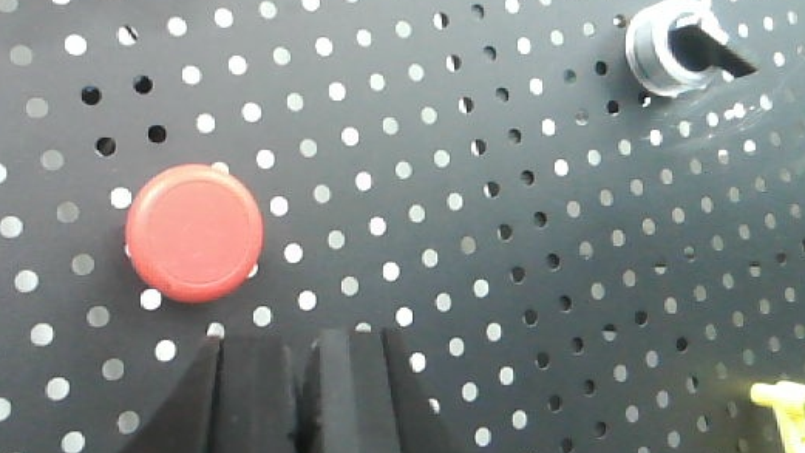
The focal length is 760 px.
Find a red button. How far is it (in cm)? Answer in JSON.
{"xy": [195, 232], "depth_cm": 21.1}
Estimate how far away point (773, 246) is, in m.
0.327
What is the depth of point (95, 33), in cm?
23.4
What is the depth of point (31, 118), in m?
0.226
